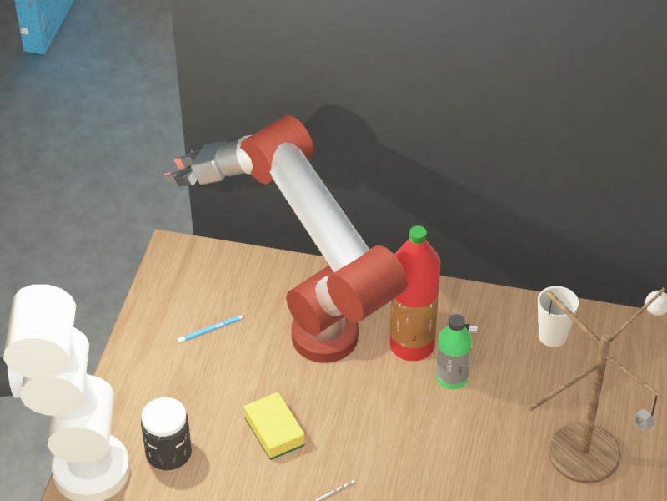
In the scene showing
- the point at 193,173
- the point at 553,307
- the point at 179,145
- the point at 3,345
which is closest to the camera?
the point at 553,307

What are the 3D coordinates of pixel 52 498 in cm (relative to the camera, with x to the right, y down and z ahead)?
(-50.1, 44.0, 279.9)

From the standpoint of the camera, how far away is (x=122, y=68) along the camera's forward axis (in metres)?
4.571

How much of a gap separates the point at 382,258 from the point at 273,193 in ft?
2.415

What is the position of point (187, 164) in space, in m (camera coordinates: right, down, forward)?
(-0.301, -0.176, 3.230)

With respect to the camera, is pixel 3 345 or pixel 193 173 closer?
pixel 193 173

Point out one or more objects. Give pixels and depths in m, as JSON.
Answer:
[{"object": "ball", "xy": [657, 304], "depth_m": 2.669}, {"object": "sponge", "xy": [274, 426], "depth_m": 2.860}]

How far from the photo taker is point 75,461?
8.906 feet

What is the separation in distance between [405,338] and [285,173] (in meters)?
0.388

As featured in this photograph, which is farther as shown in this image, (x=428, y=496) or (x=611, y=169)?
(x=611, y=169)

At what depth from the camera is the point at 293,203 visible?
2.963m

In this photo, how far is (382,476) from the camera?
282.9cm

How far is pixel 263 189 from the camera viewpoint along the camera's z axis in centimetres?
347.0

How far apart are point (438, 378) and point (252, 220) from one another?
0.764m

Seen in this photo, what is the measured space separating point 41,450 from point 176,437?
96.4 cm

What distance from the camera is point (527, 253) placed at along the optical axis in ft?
11.250

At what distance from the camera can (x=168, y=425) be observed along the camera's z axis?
2.763 m

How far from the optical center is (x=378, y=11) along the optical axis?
3041 millimetres
